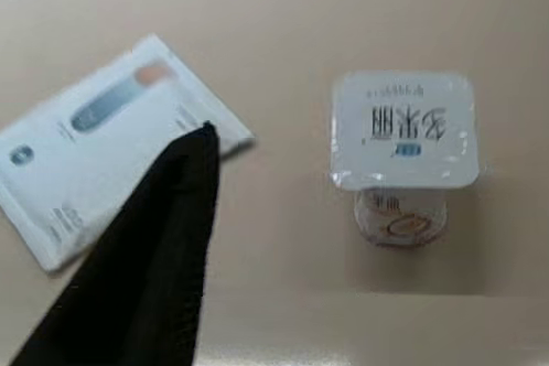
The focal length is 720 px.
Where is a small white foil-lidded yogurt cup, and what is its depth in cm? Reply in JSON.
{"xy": [405, 111], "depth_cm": 31.7}
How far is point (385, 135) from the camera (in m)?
0.31
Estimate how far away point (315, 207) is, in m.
0.36
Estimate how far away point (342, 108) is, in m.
0.32
